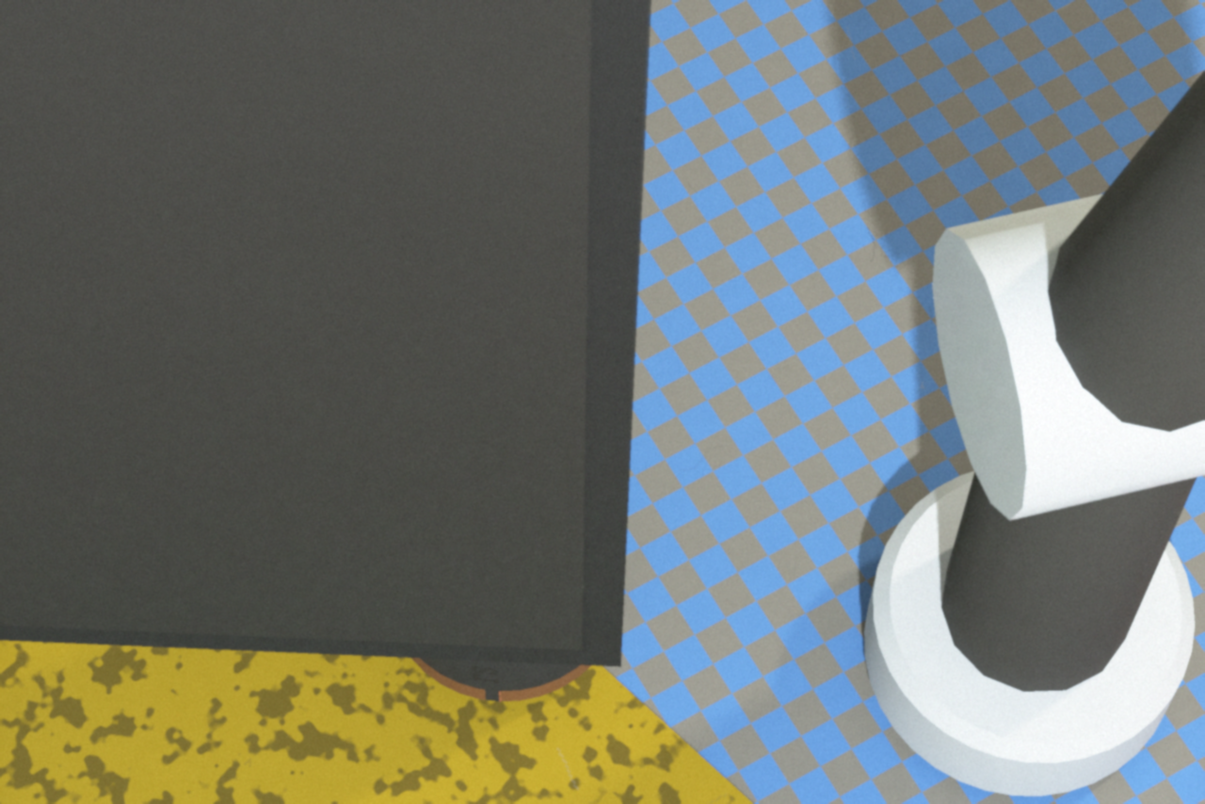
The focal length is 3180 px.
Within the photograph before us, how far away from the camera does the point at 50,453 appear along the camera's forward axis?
0.633 meters

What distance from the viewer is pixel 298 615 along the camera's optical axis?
27.84 inches

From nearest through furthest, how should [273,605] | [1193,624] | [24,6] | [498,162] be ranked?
[24,6], [498,162], [273,605], [1193,624]

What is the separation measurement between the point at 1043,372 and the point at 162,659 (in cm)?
29.9

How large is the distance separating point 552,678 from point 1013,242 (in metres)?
0.222

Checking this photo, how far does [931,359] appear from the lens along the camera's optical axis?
0.895 m

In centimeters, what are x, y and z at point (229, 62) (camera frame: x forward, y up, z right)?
(49.5, 5.3, -5.8)

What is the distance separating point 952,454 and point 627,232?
0.357 meters

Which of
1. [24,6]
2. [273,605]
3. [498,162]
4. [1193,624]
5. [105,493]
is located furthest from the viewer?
[1193,624]

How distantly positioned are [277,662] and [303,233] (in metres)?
0.325

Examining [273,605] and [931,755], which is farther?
[931,755]

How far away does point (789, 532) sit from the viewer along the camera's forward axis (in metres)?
0.872

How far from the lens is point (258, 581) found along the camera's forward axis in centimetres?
69.0

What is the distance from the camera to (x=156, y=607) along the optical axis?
70.7 cm

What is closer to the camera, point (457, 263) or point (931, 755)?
point (457, 263)

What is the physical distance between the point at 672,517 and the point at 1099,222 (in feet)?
0.917

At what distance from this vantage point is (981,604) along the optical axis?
78.7 centimetres

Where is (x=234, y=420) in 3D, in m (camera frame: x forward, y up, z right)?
(0.615, -0.004, -0.071)

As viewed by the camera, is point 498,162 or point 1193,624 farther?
point 1193,624

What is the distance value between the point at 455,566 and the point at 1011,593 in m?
0.158

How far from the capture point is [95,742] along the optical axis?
0.843 meters

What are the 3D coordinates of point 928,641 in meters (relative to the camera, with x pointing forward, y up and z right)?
(0.821, -0.062, 0.084)

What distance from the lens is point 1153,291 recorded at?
1.922 ft
